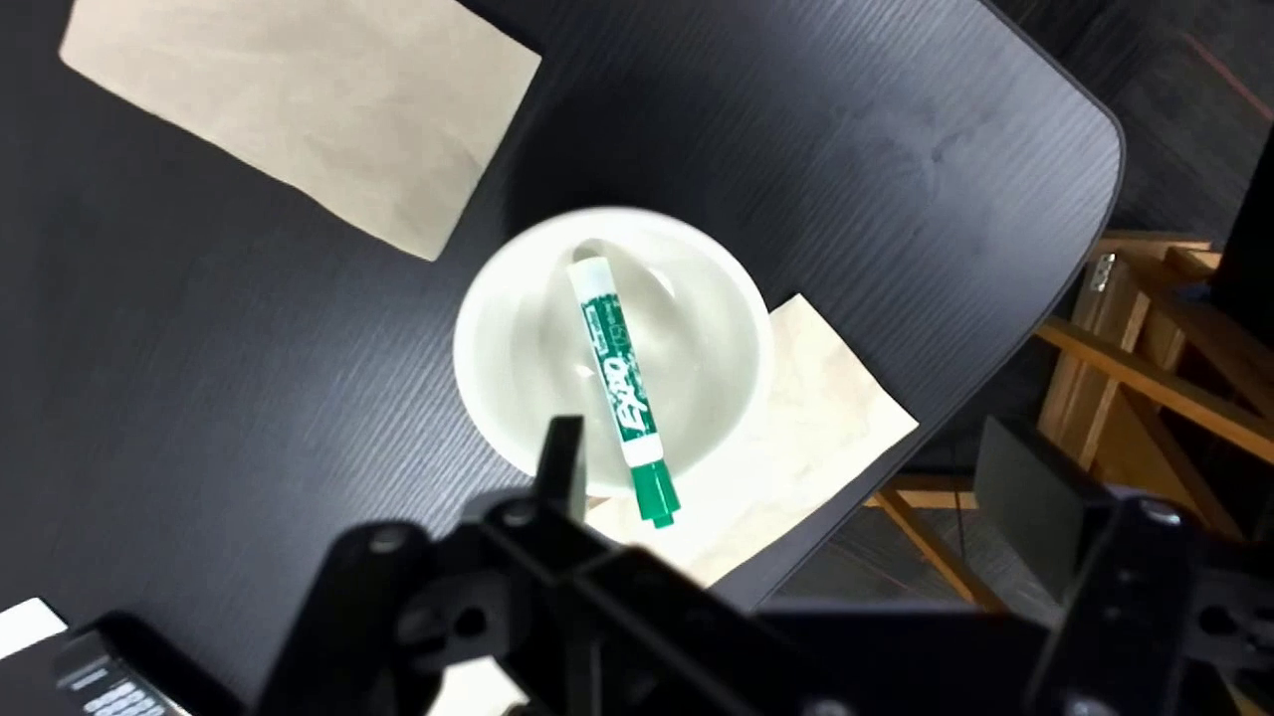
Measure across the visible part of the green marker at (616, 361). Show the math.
True size ~ 12.4 cm
Opposite edges: (585, 257), (665, 527)
Size in the image = sqrt((665 - 585)**2 + (527 - 257)**2) = 282 px
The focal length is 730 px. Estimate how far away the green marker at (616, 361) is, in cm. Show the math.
Distance from the camera = focal length * true size / size in the image = 730 * 12.4 / 282 = 32.1 cm
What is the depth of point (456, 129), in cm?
30.9
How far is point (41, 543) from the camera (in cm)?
40.4
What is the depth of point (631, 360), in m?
0.32
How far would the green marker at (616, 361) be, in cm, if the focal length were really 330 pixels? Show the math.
Distance from the camera = focal length * true size / size in the image = 330 * 12.4 / 282 = 14.5 cm
